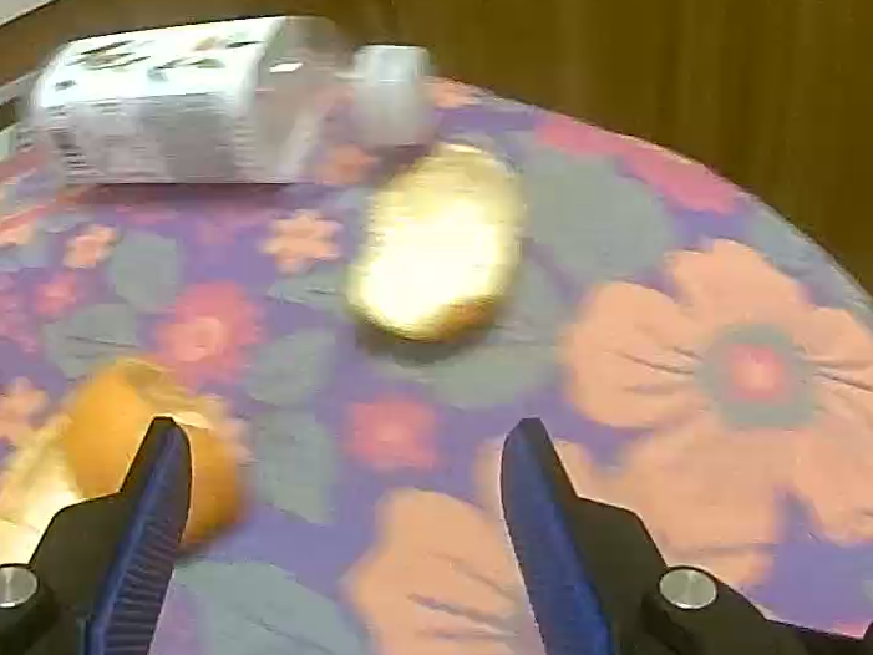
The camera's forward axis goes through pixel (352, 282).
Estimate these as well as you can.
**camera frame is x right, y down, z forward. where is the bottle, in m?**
(-0.052, -0.056, 0.295)

